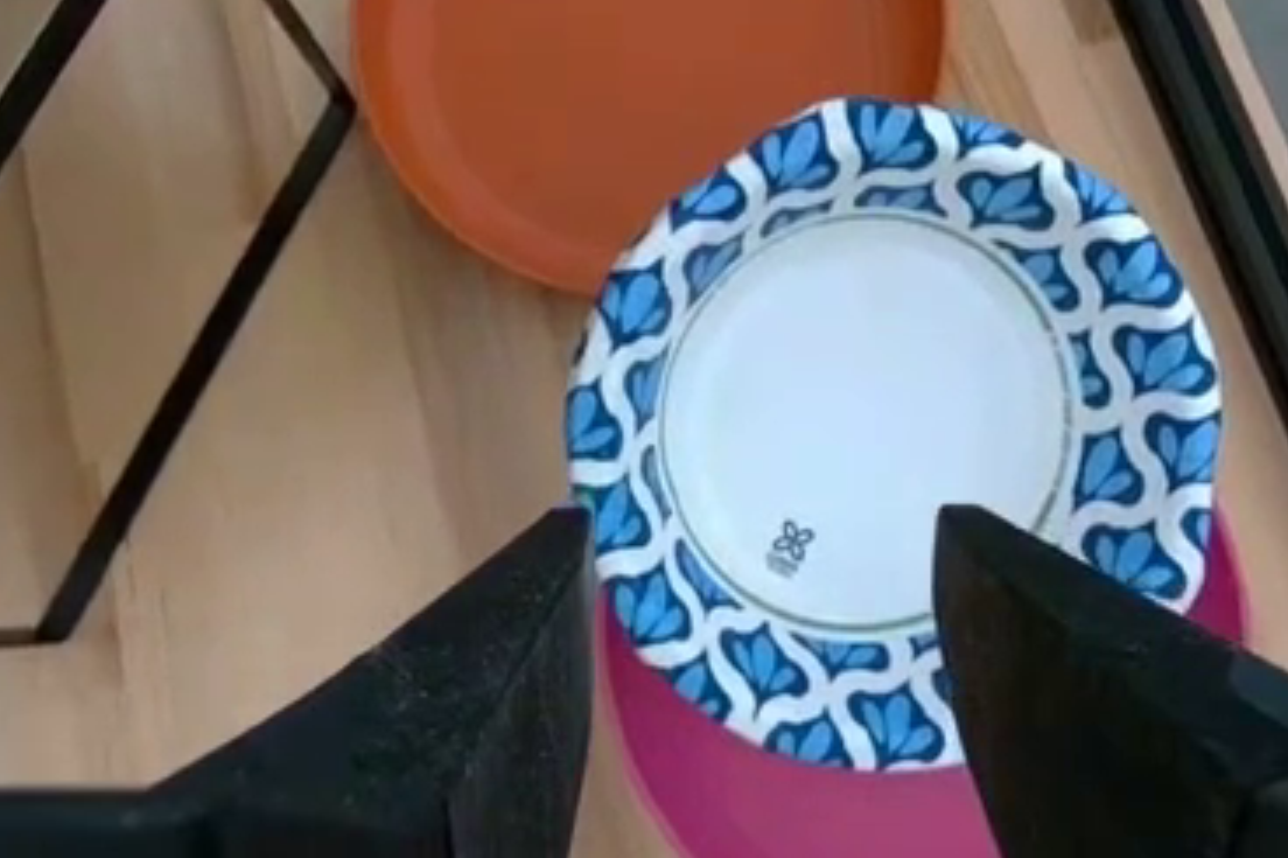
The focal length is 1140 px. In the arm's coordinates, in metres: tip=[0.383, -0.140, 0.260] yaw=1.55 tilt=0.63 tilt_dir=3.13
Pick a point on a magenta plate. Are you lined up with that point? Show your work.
Magenta plate: pixel (789, 838)
Going straight down, the gripper lands at: (712, 621)
Error right in the picture ≈ 0.023 m
Error up in the picture ≈ -0.063 m
Picture right, in the arm's axes = (cos(yaw), sin(yaw)) = (cos(1.55), sin(1.55)) = (0.021, 1.000)
Picture up, in the arm's axes = (-sin(yaw), cos(yaw)) = (-1.000, 0.021)
Move = error right * picture right + error up * picture up = 0.023 * (0.021, 1.000) + (-0.063) * (-1.000, 0.021) = (0.063, 0.022) m
New position = tip + move = (0.383, -0.140) + (0.063, 0.022) = (0.446, -0.118) m
Distance to move = sqrt(0.063^2 + 0.022^2) = 0.067 m
Lined up (within 0.02 m)? 0.067 >= 0.02, so no
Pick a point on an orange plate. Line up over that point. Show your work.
Orange plate: pixel (645, 5)
Going straight down, the gripper lands at: (712, 621)
Error right in the picture ≈ -0.020 m
Error up in the picture ≈ 0.211 m
Picture right, in the arm's axes = (cos(yaw), sin(yaw)) = (cos(1.55), sin(1.55)) = (0.021, 1.000)
Picture up, in the arm's axes = (-sin(yaw), cos(yaw)) = (-1.000, 0.021)
Move = error right * picture right + error up * picture up = -0.020 * (0.021, 1.000) + 0.211 * (-1.000, 0.021) = (-0.211, -0.016) m
New position = tip + move = (0.383, -0.140) + (-0.211, -0.016) = (0.172, -0.156) m
Distance to move = sqrt((-0.211)^2 + (-0.016)^2) = 0.212 m
Lined up before the move (within 0.02 m)? 0.212 >= 0.02, so no
